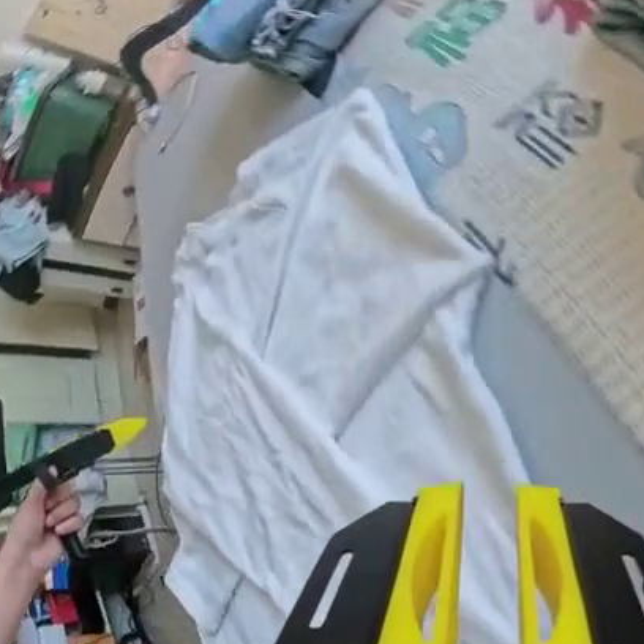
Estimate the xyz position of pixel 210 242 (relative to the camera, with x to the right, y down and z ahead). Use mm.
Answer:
(-138, -102, 577)

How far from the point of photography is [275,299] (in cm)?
41.7

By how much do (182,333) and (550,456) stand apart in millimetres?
469

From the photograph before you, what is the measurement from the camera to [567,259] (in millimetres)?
235

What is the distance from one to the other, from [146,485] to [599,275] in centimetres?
223.5

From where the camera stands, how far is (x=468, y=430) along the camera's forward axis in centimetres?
24.0

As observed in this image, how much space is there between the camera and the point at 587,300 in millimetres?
219

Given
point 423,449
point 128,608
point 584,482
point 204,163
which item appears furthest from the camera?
point 128,608

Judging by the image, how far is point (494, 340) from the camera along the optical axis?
10.03 inches

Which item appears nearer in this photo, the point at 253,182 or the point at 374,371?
the point at 374,371

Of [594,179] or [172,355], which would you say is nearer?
[594,179]

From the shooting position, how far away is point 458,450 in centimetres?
24.1

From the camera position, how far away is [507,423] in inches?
9.17

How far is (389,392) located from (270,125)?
0.414 m

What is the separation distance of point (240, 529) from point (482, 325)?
0.279 metres

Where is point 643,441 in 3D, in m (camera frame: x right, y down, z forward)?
(0.156, 0.049, 0.174)

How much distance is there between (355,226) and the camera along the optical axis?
361 millimetres

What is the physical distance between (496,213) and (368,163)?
139 millimetres

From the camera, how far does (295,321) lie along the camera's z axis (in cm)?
38.2

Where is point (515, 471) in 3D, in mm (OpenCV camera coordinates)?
(102, 77, 213)

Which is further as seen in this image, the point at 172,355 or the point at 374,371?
the point at 172,355

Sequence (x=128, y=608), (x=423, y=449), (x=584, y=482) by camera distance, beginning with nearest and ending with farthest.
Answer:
(x=584, y=482) → (x=423, y=449) → (x=128, y=608)

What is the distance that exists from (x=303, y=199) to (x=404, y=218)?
143 mm
